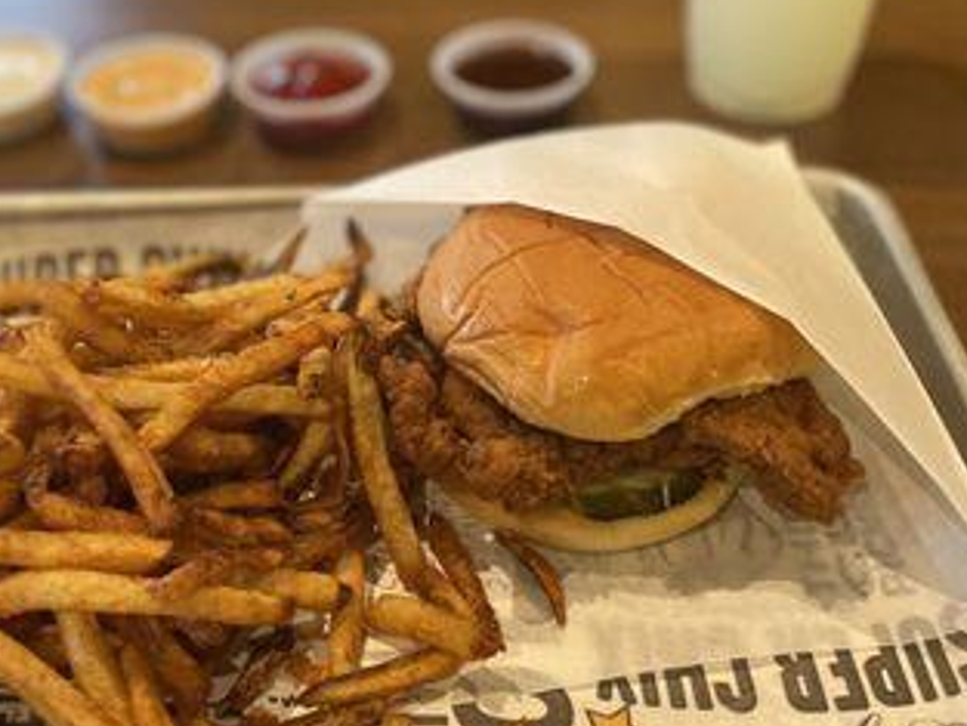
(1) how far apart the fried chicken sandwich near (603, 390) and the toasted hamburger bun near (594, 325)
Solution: Roughly 0.019 meters.
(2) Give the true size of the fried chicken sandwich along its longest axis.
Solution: Roughly 0.133 meters.
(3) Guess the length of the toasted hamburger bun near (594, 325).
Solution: Roughly 0.110 meters.
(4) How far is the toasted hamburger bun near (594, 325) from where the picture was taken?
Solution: Roughly 0.470 meters.
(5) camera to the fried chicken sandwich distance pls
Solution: Roughly 0.462 meters.
